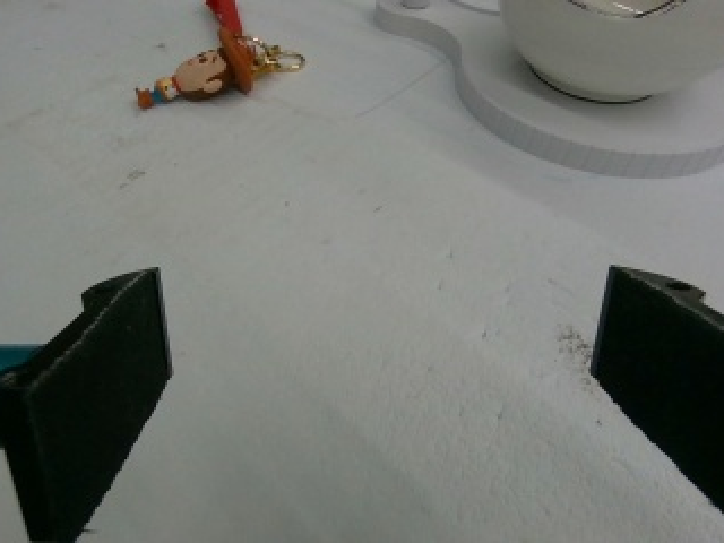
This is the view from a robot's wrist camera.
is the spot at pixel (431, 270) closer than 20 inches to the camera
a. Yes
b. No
a
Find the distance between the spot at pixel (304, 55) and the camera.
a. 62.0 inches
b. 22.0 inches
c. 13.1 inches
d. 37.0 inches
c
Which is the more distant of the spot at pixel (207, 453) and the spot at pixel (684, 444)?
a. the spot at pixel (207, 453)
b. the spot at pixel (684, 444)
a
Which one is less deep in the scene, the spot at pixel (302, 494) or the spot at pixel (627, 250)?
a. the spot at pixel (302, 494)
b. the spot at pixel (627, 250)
a
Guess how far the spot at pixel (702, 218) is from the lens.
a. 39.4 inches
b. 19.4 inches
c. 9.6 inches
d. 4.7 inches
c
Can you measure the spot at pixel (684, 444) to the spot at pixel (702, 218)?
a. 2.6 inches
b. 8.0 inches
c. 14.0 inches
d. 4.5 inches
b
